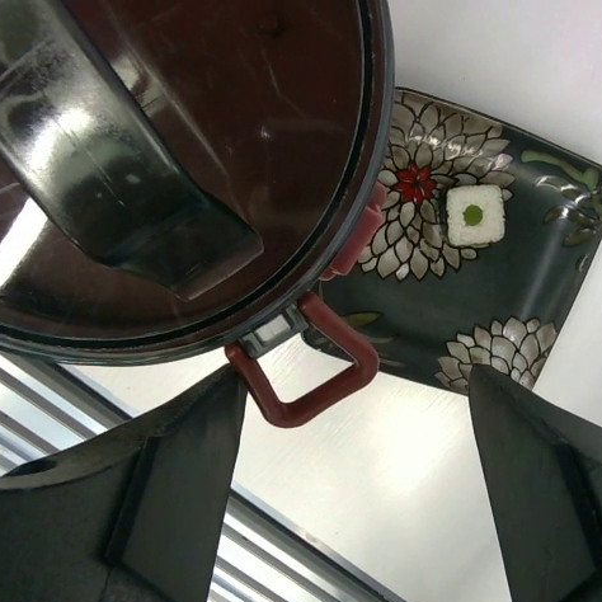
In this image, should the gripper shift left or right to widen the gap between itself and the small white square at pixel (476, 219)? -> left
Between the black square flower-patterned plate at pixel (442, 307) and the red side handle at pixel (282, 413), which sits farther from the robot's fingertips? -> black square flower-patterned plate
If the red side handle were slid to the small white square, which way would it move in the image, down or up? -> up
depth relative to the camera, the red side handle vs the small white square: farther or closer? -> closer
